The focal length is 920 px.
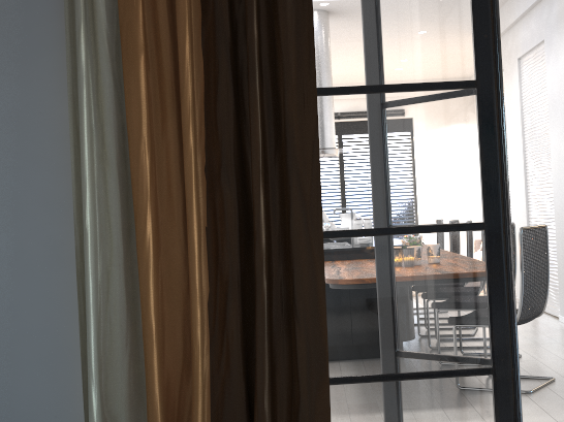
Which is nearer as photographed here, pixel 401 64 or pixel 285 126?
pixel 285 126

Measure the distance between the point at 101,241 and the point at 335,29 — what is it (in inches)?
43.7

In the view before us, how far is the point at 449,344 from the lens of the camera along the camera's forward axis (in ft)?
10.7

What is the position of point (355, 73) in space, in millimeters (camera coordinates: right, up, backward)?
(266, 494, -3272)

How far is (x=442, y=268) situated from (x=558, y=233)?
18.4 ft

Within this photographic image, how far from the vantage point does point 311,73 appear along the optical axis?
2.89m

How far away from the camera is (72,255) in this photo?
308 cm

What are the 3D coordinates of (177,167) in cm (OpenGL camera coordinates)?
(-34, 14, -298)

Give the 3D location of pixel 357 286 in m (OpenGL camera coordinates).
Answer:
(0.27, -0.27, -3.27)

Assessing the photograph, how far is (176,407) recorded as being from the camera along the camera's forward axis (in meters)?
2.98

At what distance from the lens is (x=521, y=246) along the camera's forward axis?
5.48 metres

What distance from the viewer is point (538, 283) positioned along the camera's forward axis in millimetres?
5712

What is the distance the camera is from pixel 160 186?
9.83 ft

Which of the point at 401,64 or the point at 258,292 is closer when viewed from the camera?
the point at 258,292

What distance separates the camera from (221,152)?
9.72ft

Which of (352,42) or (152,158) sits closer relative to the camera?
(152,158)

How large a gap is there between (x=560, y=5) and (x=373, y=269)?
5565mm

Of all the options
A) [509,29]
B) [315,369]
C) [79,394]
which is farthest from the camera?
[509,29]

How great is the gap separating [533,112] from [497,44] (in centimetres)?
631

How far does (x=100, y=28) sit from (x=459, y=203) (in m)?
1.37

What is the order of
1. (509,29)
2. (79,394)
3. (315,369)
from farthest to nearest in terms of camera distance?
(509,29)
(79,394)
(315,369)

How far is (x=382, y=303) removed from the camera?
10.7 ft

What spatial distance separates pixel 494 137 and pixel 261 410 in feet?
4.15
